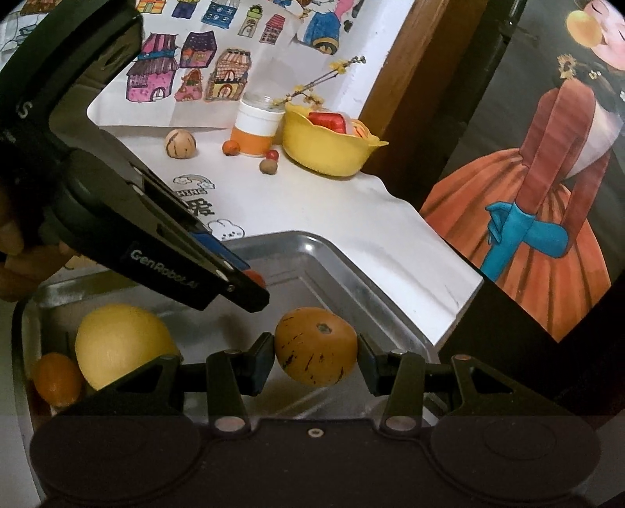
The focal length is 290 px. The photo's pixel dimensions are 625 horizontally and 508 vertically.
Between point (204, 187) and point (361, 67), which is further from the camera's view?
point (361, 67)

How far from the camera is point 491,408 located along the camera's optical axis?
0.055 metres

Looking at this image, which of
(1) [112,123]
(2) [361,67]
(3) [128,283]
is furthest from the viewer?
(2) [361,67]

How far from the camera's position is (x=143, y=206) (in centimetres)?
9.9

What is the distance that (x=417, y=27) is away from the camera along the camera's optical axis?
45.4 cm

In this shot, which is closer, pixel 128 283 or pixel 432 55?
pixel 128 283

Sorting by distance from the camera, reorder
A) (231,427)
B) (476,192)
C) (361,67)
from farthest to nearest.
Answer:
(476,192), (361,67), (231,427)

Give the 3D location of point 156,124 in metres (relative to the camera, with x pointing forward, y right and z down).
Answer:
(0.375, -0.255, -0.231)

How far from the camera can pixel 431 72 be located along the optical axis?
0.546 metres

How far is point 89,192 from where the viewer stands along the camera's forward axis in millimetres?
66

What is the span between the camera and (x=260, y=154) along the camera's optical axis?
50.0 cm

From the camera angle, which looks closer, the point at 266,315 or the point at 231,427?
the point at 231,427

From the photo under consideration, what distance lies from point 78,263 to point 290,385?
209mm

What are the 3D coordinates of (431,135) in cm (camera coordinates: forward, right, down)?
(72.9, 33.2, -38.1)

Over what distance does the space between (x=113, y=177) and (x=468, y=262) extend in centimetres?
86.2

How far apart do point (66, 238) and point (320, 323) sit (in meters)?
0.116

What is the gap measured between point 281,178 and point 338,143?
0.387 feet

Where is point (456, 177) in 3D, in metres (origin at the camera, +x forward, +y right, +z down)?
(0.722, 0.395, -0.255)

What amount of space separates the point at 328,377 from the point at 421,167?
0.799m

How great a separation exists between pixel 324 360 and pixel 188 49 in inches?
18.21

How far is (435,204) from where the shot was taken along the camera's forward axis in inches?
31.02

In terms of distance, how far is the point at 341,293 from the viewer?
287 mm

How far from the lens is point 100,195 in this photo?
71 millimetres
